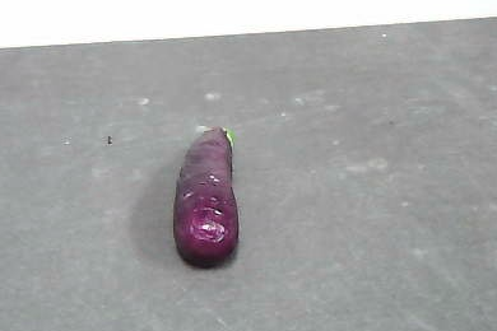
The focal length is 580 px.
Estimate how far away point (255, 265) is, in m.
0.332
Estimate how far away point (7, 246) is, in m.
0.355
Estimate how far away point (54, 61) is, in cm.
64.4
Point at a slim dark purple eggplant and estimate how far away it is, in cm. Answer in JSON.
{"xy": [205, 215], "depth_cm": 31.5}
